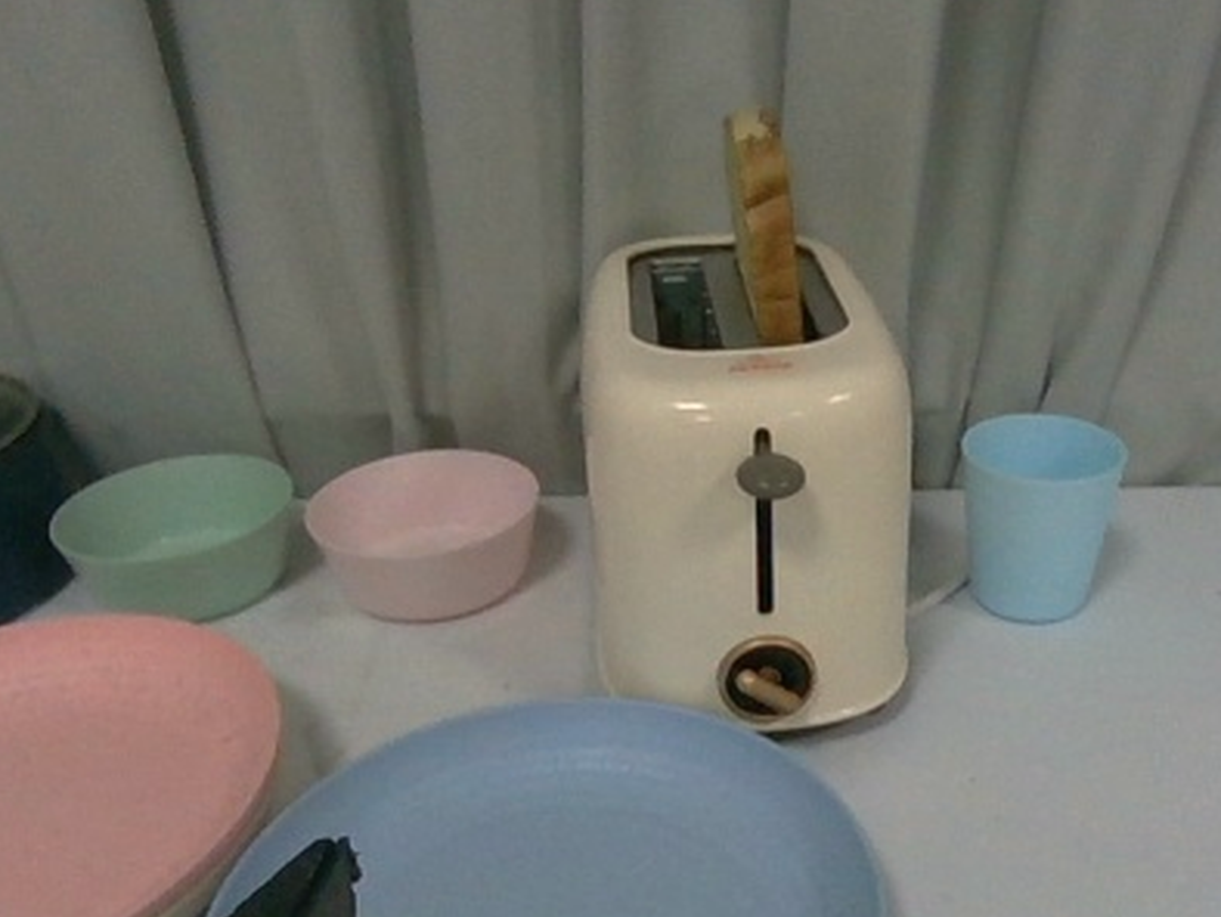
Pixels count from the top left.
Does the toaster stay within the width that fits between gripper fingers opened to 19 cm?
Yes
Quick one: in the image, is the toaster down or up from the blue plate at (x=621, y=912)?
Up
